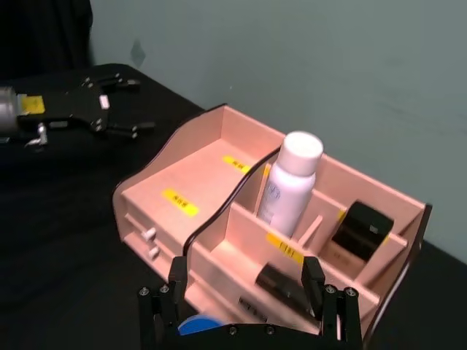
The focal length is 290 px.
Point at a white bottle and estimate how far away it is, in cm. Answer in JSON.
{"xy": [286, 197], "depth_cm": 26.2}
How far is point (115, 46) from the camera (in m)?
0.835
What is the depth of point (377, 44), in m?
0.390
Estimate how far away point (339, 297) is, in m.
0.136
